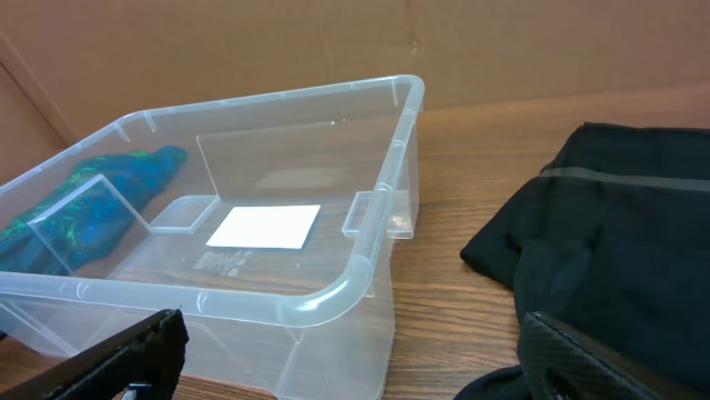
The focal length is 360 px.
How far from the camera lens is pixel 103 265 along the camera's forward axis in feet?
1.359

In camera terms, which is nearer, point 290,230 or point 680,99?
point 290,230

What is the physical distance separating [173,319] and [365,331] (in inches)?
5.45

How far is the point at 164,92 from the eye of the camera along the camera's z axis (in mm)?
728

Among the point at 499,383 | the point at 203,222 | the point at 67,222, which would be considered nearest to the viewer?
the point at 499,383

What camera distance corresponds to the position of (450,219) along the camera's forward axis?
37.3 cm

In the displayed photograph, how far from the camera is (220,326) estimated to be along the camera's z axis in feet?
0.632

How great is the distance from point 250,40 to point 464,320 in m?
0.569

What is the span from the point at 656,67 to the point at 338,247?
1.680ft

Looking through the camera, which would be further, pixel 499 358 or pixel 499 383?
pixel 499 358

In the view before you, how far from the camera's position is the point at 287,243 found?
0.387 m

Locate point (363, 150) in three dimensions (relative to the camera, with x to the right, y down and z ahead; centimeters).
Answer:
(1.3, -5.3, 40.1)

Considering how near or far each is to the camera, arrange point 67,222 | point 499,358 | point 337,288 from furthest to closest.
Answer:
point 67,222 > point 499,358 > point 337,288

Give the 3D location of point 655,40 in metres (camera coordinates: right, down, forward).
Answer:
(0.409, -0.213, 0.482)

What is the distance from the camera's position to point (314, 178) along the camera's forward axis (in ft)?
1.453

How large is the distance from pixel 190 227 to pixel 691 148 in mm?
519

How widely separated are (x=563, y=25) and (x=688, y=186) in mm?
338

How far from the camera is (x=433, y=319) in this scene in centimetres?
28.4

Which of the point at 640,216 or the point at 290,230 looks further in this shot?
the point at 290,230

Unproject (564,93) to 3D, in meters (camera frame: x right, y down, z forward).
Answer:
(0.323, -0.159, 0.544)

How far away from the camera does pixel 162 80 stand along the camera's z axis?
2.334ft

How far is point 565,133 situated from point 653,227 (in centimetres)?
24.9

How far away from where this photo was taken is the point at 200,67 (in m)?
0.675
